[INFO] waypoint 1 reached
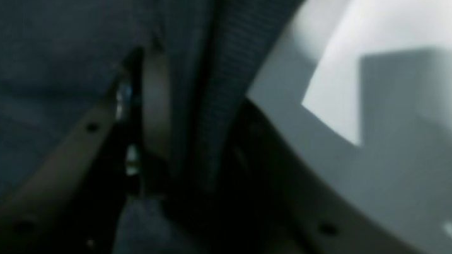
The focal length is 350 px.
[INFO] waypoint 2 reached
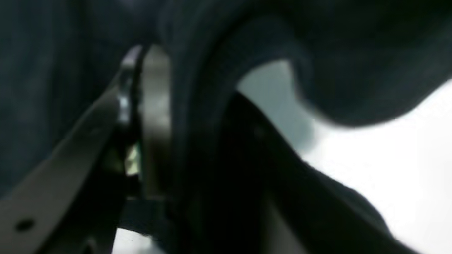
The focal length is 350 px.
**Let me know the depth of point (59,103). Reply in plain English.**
Somewhere near 20.7 cm.

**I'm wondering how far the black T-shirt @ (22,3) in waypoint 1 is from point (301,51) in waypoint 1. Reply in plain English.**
roughly 11.7 cm

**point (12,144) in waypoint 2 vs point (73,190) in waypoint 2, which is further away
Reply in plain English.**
Looks like point (12,144) in waypoint 2.

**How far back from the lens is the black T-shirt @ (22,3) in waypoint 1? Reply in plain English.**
The depth is 13.5 cm.

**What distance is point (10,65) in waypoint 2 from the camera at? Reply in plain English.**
About 20.6 cm.

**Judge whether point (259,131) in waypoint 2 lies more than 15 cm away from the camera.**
No

